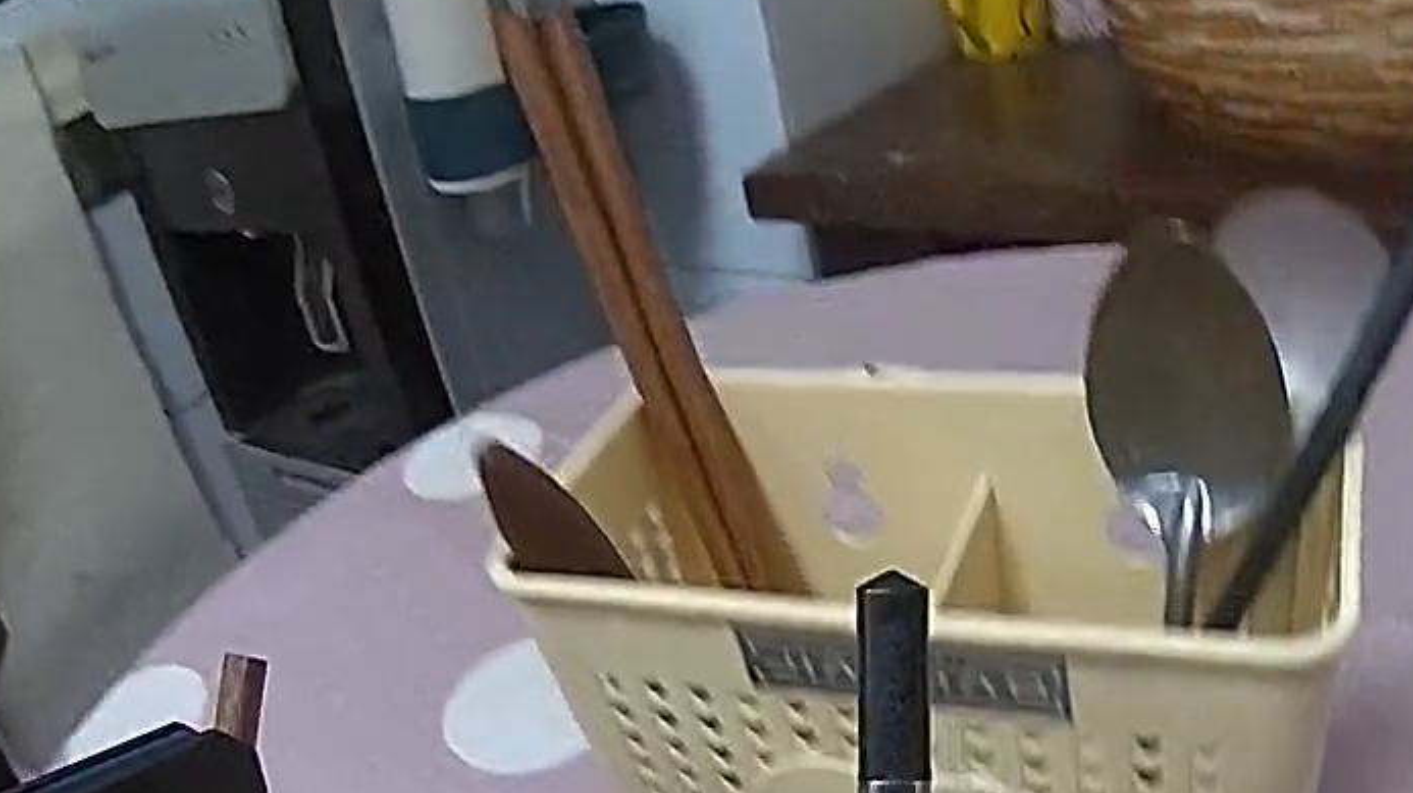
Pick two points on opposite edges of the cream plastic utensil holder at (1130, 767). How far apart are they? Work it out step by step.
Physical size ~ 13.6 cm
Edges: (508, 595), (1318, 775)
Size in the image = sqrt((1318 - 508)**2 + (775 - 595)**2) = 830 px
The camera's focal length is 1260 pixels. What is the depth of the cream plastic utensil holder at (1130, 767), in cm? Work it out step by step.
Depth = focal length * physical size / size in the image = 1260 * 13.6 / 830 = 20.6 cm
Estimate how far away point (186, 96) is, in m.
0.747
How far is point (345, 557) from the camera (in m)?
0.517
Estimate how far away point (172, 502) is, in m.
1.007
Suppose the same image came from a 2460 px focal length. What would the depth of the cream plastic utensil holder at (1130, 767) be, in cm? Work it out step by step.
Depth = focal length * physical size / size in the image = 2460 * 13.6 / 830 = 40.3 cm
